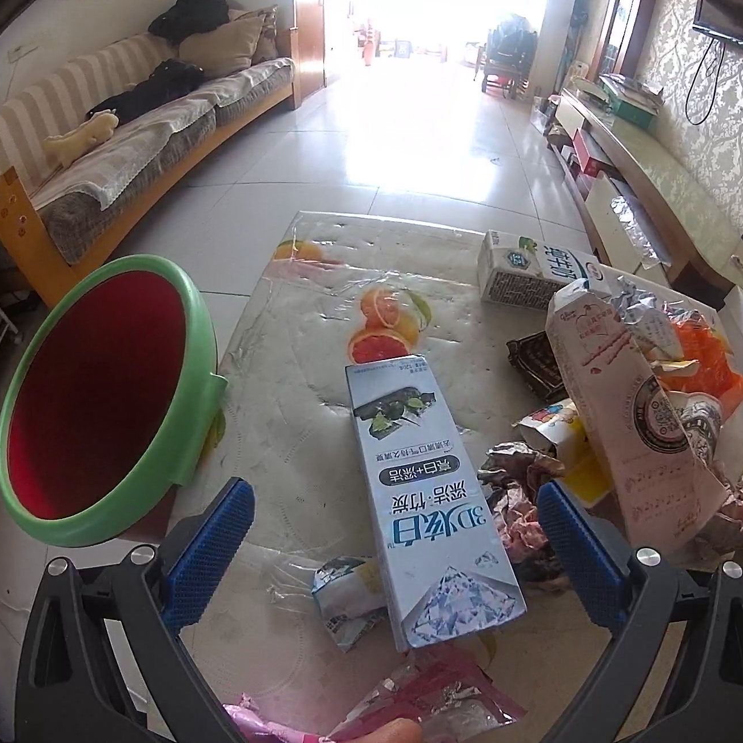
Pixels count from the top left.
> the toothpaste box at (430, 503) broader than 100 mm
no
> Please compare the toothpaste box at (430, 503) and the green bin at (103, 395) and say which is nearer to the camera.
toothpaste box
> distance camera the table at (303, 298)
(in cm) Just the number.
26.4
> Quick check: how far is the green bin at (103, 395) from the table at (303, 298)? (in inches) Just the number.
11.0
